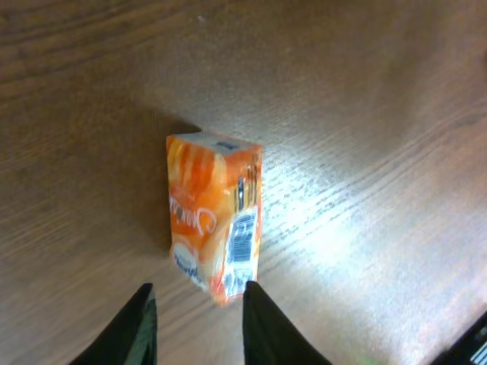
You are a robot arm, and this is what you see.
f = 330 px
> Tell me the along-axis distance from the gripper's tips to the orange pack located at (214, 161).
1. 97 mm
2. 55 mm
2.
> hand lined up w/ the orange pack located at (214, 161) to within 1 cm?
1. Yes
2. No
2.
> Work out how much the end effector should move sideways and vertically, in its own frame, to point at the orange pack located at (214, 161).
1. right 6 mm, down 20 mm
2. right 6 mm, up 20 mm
2.
